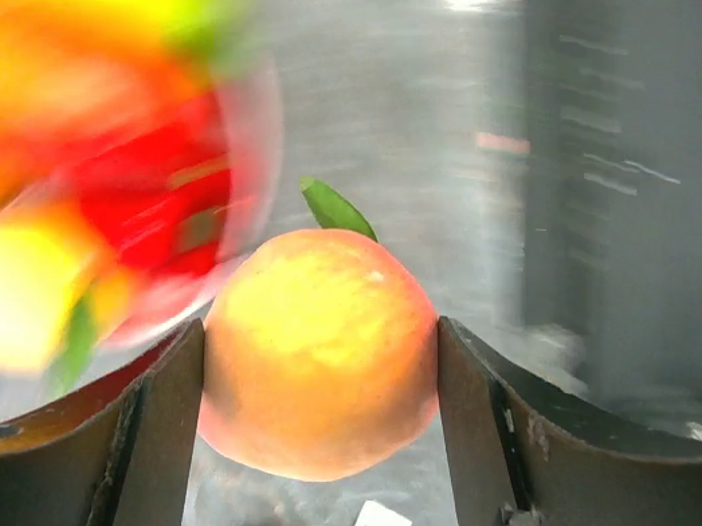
The camera sees pixel (285, 108) at a depth of 25 centimeters.
Pixel (285, 108) lies at a distance from pixel (635, 405) of about 22 centimeters.
The Euclidean distance from pixel (258, 90) to pixel (326, 70) measures 3 centimeters.
Pixel (27, 403) sits 33 centimeters from the camera.
The camera is separated from pixel (635, 405) by 25 centimeters.
Measured point to point, pixel (487, 26) and pixel (410, 167) are 7 centimeters apart.
